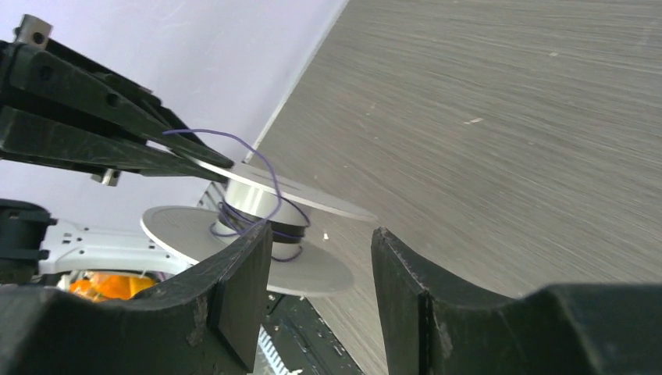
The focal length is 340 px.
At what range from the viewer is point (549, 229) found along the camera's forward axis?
0.377 meters

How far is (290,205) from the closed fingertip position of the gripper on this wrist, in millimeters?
135

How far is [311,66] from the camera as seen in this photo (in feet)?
2.494

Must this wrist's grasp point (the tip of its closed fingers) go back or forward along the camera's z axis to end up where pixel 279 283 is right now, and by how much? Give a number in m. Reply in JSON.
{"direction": "forward", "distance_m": 0.091}

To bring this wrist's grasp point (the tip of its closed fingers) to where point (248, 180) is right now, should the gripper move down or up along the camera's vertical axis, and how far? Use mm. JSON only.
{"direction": "up", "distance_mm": 25}

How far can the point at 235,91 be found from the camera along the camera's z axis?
2.595 ft

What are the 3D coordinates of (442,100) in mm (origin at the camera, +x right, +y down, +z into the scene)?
(177, -140, 517)

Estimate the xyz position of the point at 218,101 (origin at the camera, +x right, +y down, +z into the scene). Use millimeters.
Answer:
(-252, -208, 781)

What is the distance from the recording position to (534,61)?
0.445m

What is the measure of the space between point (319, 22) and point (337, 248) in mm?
547

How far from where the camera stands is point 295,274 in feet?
0.870

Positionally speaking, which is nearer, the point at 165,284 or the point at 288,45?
the point at 165,284

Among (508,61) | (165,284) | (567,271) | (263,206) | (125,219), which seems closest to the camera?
(165,284)

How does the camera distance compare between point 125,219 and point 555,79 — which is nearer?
point 555,79

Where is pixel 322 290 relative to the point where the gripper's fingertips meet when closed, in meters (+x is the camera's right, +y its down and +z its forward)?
(0.000, 0.056, 0.105)

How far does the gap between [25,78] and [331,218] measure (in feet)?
1.507

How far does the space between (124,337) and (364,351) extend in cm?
48.0

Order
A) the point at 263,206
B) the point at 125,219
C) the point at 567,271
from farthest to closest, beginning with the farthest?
the point at 125,219
the point at 567,271
the point at 263,206

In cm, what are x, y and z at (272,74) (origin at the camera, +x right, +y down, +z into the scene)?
(-13.2, -28.7, 82.5)

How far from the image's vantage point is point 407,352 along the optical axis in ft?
0.278

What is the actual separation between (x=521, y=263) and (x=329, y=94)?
1.536 ft

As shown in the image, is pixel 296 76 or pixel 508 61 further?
pixel 296 76

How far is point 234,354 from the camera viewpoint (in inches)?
3.58

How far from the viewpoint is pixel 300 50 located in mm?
813

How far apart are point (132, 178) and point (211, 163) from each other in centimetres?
63.4

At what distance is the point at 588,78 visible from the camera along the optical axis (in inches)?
15.66

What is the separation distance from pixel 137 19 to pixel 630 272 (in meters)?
0.812
